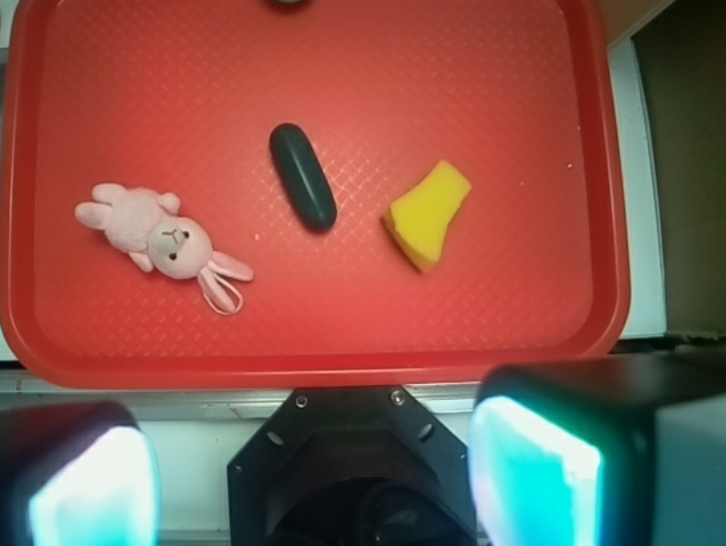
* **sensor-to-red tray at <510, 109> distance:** 12.2 inches
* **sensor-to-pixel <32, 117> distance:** 10.3 inches
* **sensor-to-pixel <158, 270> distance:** 10.1 inches
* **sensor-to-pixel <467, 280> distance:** 11.7 inches
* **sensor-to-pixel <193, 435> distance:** 10.6 inches
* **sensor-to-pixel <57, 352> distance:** 10.1 inches
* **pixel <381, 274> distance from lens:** 11.4 inches
